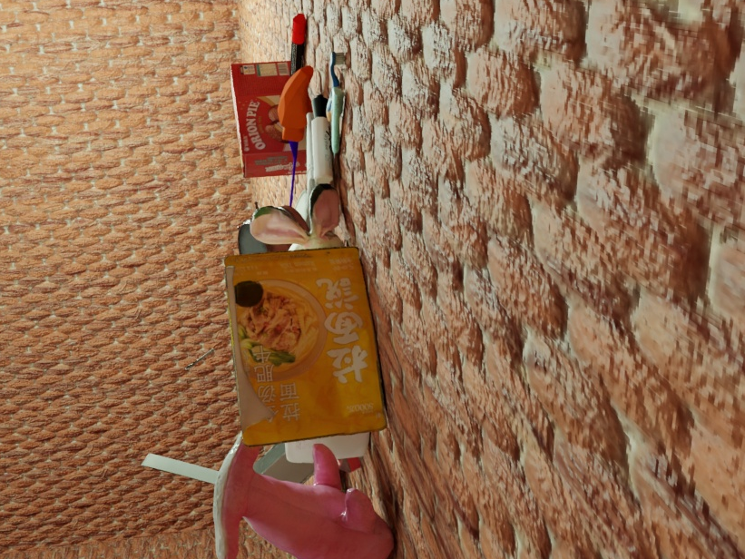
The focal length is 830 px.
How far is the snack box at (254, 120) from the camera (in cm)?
142.5
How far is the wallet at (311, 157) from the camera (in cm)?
115.4
